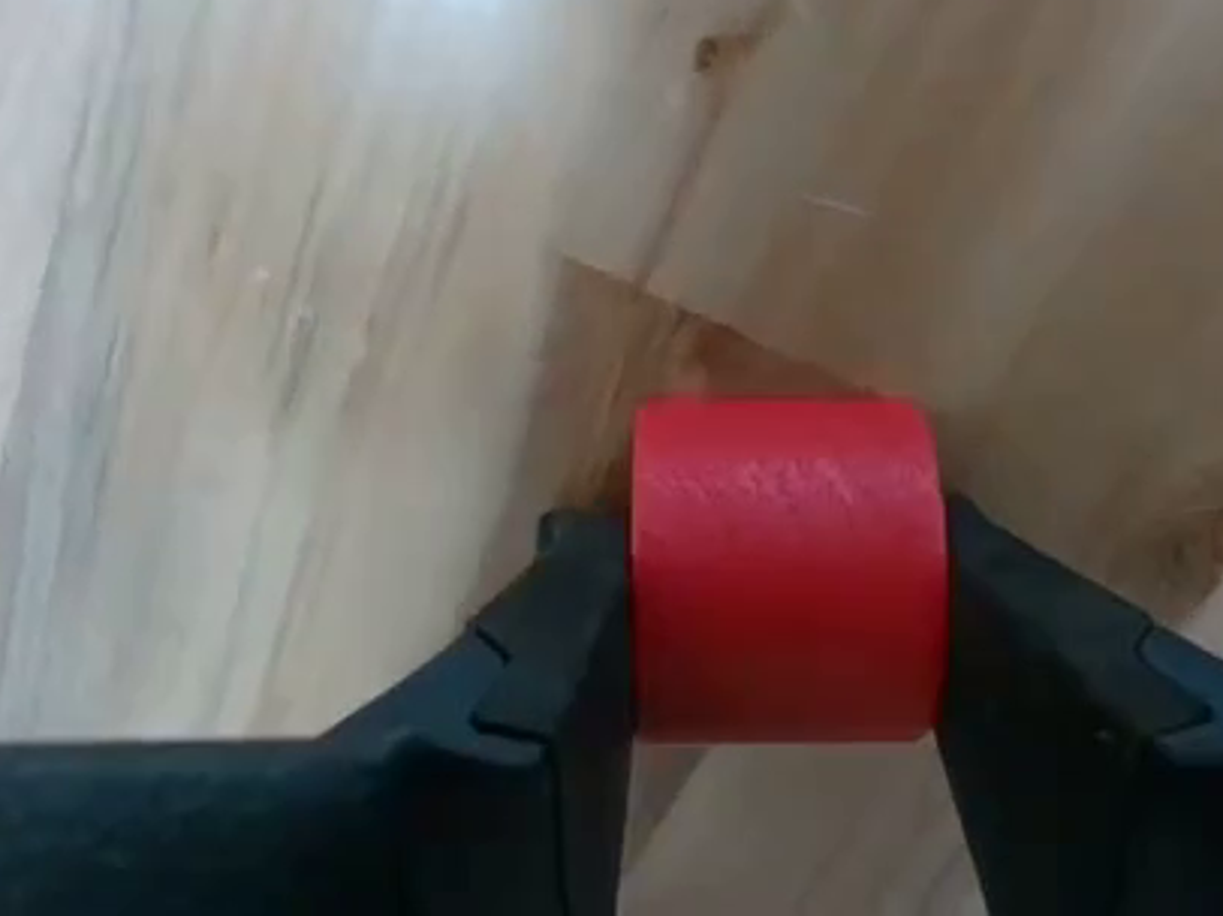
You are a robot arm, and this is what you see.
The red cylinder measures 0.029 metres across.
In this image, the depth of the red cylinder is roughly 0.085 metres.
